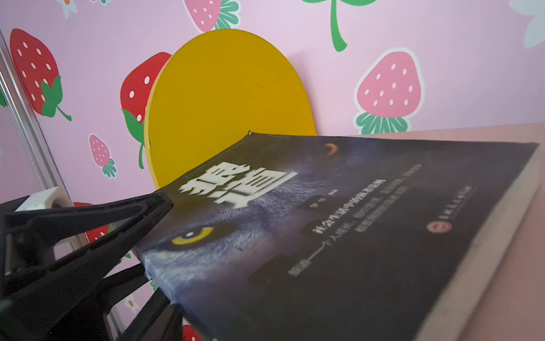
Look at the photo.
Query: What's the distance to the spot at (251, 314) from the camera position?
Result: 8 cm
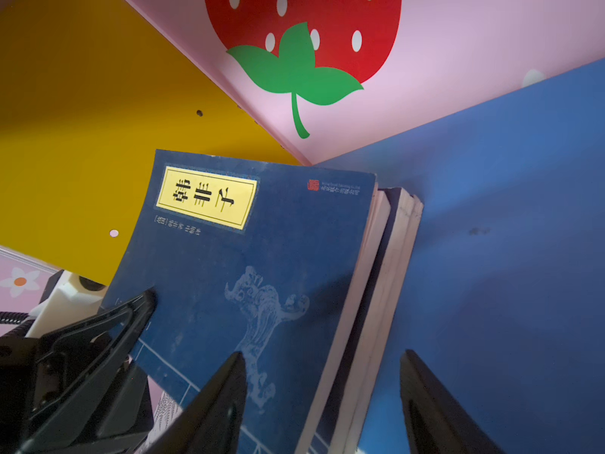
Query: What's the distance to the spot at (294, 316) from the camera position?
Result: 12 cm
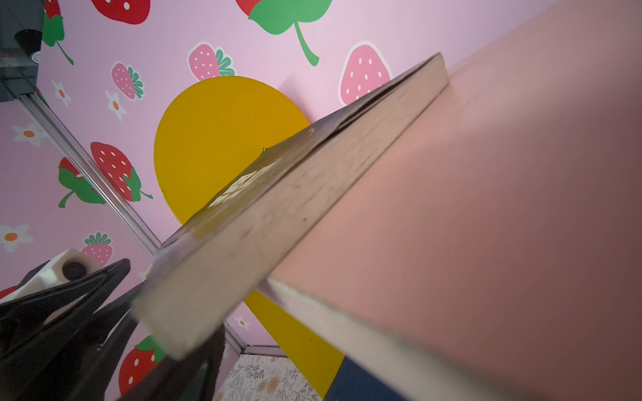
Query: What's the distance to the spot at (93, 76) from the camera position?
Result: 51 cm
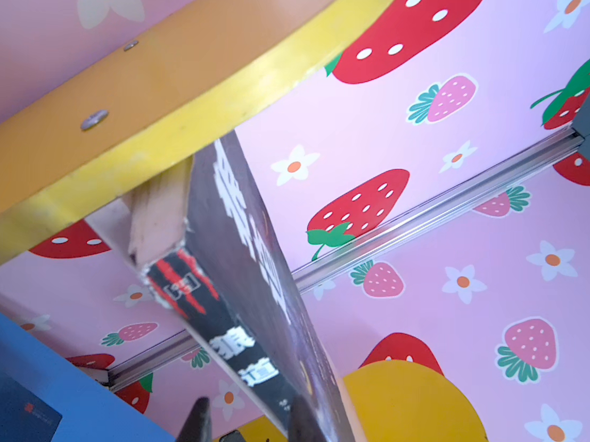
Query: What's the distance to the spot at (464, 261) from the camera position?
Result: 66 cm
